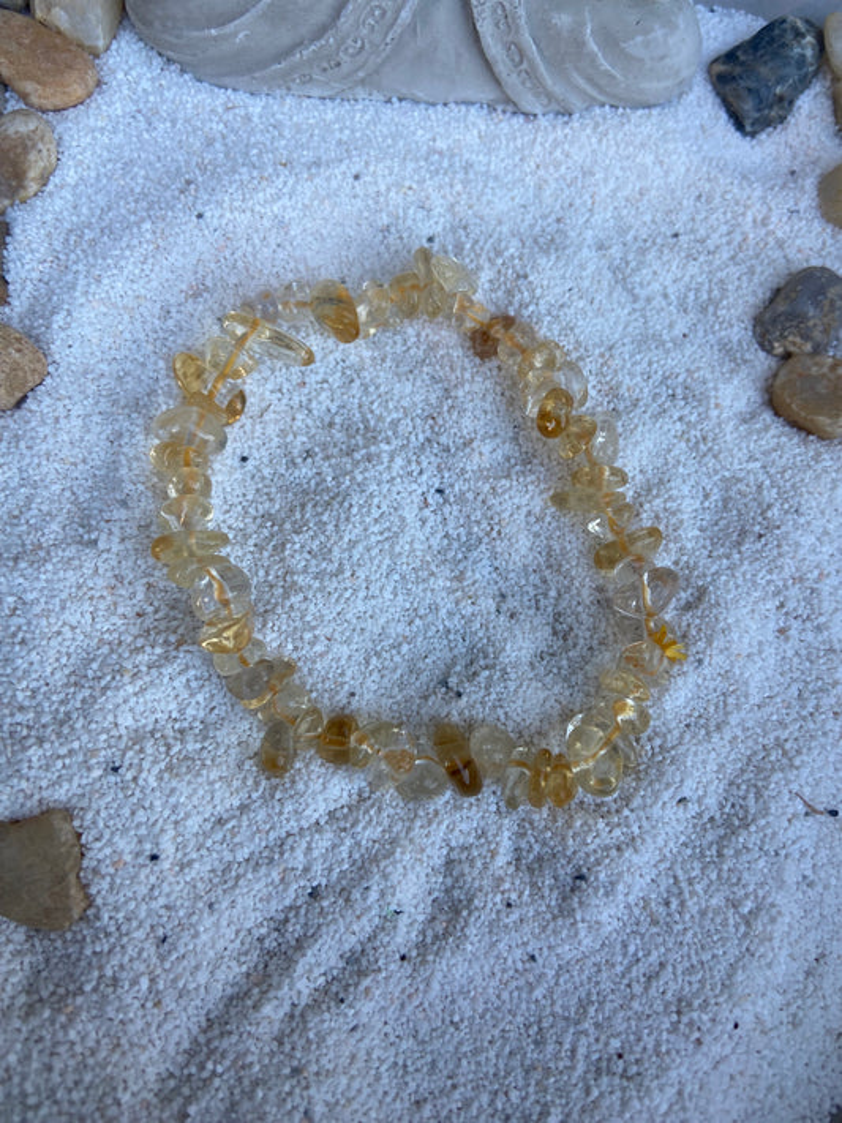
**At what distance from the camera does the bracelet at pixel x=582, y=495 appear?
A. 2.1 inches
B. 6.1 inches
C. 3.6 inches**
B. 6.1 inches

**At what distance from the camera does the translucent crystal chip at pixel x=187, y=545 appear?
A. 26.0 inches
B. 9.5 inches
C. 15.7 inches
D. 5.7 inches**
D. 5.7 inches

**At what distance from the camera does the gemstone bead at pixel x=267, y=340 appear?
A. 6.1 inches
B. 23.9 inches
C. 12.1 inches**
A. 6.1 inches

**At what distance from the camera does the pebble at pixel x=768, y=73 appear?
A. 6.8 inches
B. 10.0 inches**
A. 6.8 inches

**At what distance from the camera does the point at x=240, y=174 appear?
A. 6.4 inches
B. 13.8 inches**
A. 6.4 inches

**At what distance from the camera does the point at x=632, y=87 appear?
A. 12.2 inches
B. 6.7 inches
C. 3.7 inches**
B. 6.7 inches

